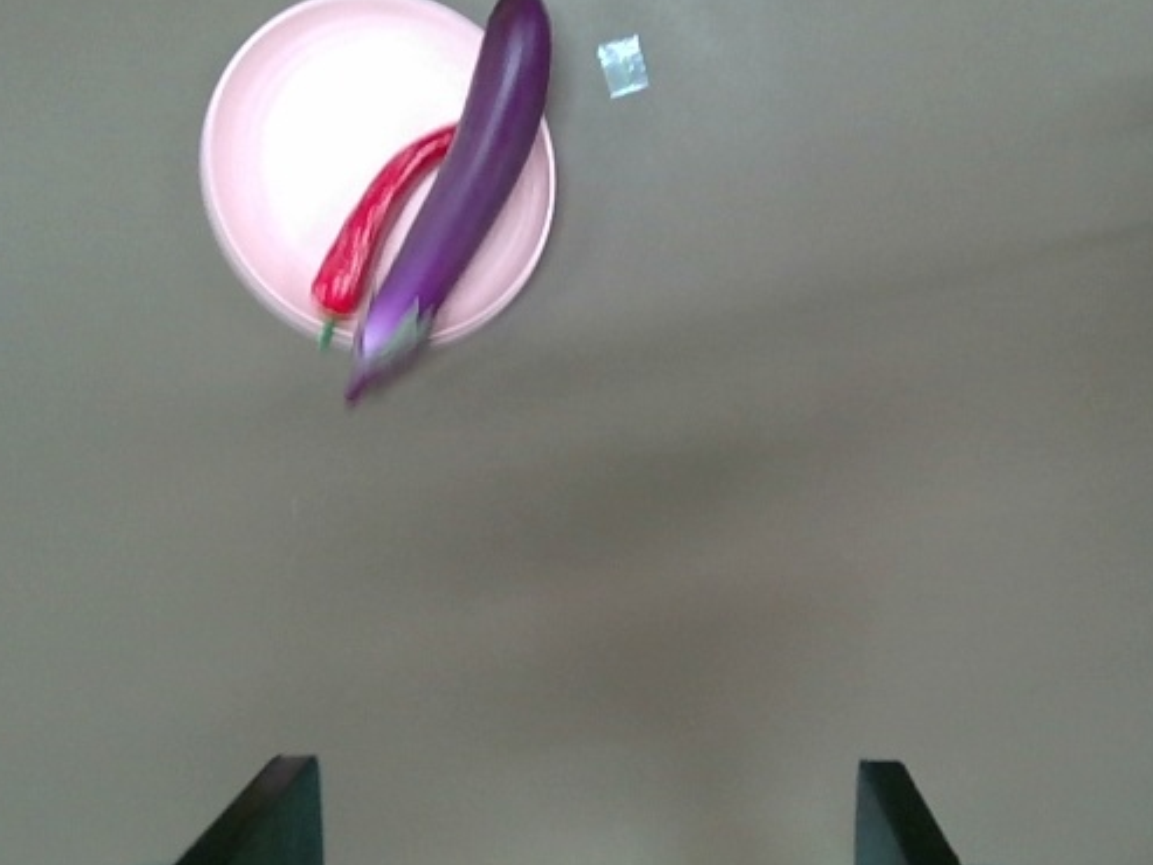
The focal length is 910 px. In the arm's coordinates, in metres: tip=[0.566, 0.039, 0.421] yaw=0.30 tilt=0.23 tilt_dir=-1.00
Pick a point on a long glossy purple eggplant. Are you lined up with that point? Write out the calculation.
Long glossy purple eggplant: at (459, 169)
Spot straight below the gripper: (588, 324)
Offset right in the image ~ -0.066 m
Offset up in the image ~ 0.099 m
Image right, in the arm's axes = (cos(yaw), sin(yaw)) = (cos(0.30), sin(0.30)) = (0.955, 0.296)
Image up, in the arm's axes = (-sin(yaw), cos(yaw)) = (-0.296, 0.955)
Move = offset right * image right + offset up * image up = -0.066 * (0.955, 0.296) + 0.099 * (-0.296, 0.955) = (-0.092, 0.075) m
New position = tip + move = (0.566, 0.039) + (-0.092, 0.075) = (0.474, 0.114) m
Distance to move = sqrt((-0.092)**2 + 0.075**2) = 0.119 m
Lined up (within 0.02 m)? 0.119 >= 0.02, so no
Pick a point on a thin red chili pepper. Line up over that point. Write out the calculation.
Thin red chili pepper: at (375, 218)
Spot straight below the gripper: (588, 324)
Offset right in the image ~ -0.120 m
Offset up in the image ~ 0.073 m
Image right, in the arm's axes = (cos(yaw), sin(yaw)) = (cos(0.30), sin(0.30)) = (0.955, 0.296)
Image up, in the arm's axes = (-sin(yaw), cos(yaw)) = (-0.296, 0.955)
Move = offset right * image right + offset up * image up = -0.120 * (0.955, 0.296) + 0.073 * (-0.296, 0.955) = (-0.136, 0.034) m
New position = tip + move = (0.566, 0.039) + (-0.136, 0.034) = (0.430, 0.073) m
Distance to move = sqrt((-0.136)**2 + 0.034**2) = 0.140 m
Lined up already (within 0.02 m)? 0.140 >= 0.02, so no
